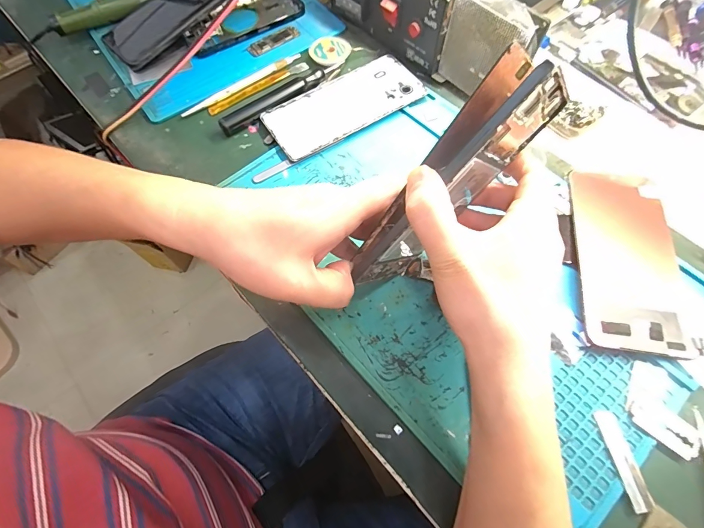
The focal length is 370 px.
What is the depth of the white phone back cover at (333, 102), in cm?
38.0
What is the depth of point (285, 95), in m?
0.383
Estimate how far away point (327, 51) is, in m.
0.410
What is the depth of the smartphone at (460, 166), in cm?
23.6
